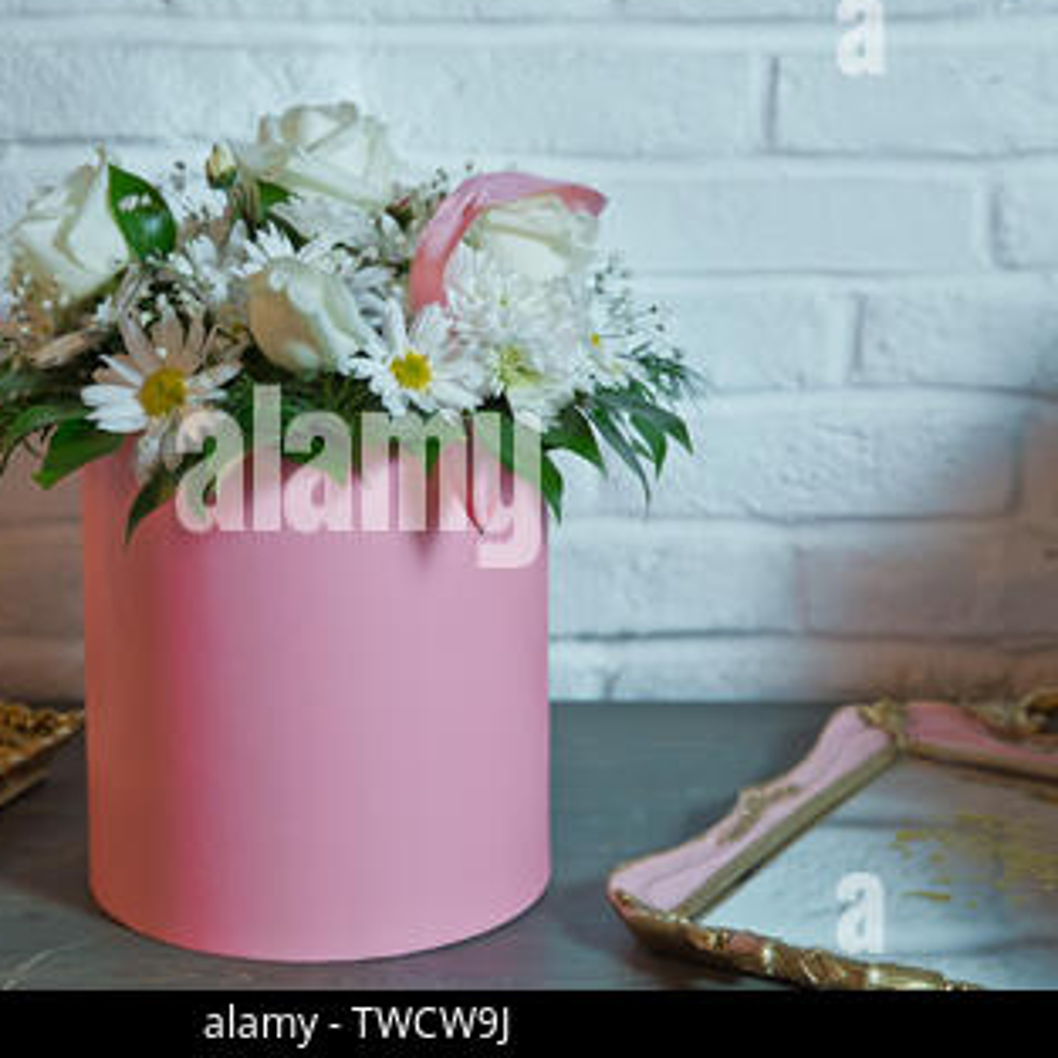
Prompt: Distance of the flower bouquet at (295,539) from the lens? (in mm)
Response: about 852 millimeters

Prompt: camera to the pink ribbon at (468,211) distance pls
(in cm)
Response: about 84.5 centimeters

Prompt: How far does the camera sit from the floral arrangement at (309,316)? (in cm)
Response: about 82.6 centimeters

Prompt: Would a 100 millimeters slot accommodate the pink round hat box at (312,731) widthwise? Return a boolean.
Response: false

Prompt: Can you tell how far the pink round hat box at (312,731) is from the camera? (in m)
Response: about 0.863 meters

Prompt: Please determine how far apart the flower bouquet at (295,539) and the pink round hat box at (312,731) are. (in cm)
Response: about 7.1 centimeters

